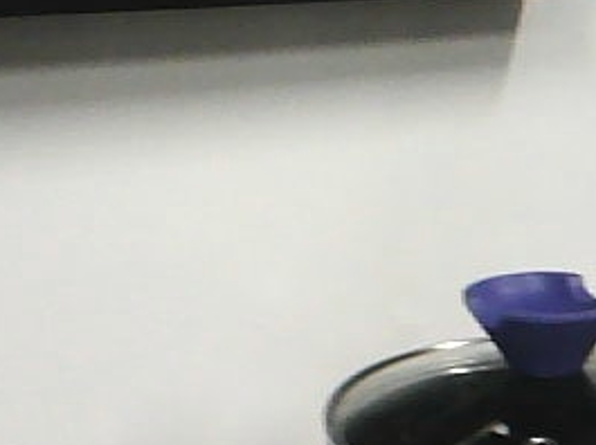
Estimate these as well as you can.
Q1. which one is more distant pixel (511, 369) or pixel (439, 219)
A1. Pixel (439, 219)

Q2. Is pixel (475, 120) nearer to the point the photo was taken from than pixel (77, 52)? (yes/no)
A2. No

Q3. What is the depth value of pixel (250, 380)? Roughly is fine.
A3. 67cm

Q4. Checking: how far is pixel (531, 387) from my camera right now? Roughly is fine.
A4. 42cm

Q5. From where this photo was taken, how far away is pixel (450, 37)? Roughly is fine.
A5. 70cm

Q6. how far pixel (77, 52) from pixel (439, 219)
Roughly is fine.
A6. 25cm

